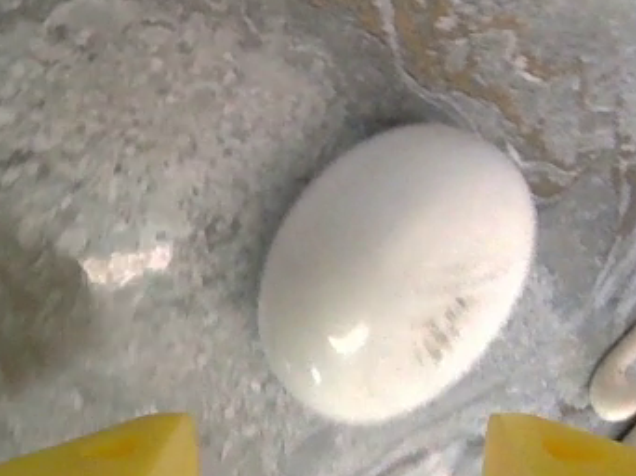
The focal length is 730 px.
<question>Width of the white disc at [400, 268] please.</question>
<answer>0.047 m</answer>
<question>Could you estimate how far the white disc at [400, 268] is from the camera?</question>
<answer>0.104 m</answer>
